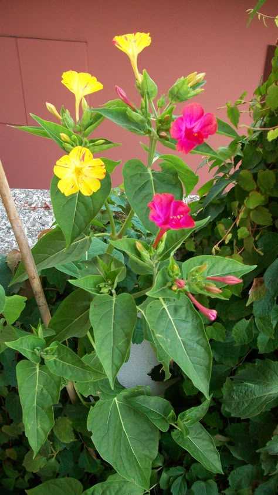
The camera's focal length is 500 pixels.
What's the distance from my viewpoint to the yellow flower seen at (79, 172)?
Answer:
~297 mm
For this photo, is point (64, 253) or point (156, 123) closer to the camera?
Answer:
Point (156, 123)
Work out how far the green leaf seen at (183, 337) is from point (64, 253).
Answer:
~109 mm
